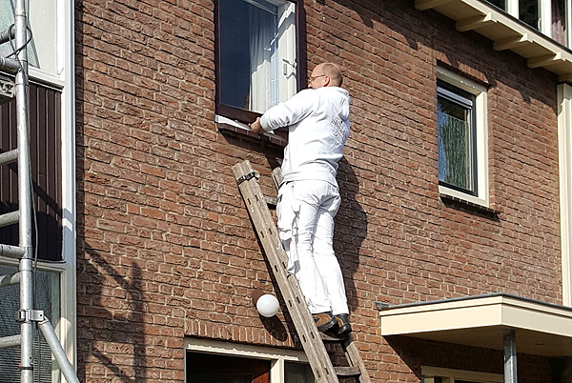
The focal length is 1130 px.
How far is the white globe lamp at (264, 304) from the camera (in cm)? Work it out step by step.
Edge pixels: (266, 293), (266, 318)
Physical size ≈ 18.9 cm
Size in the image = 318 − 293 = 25 px
Depth = focal length × physical size / size in the image = 1130 × 18.9 / 25 = 854.3 cm
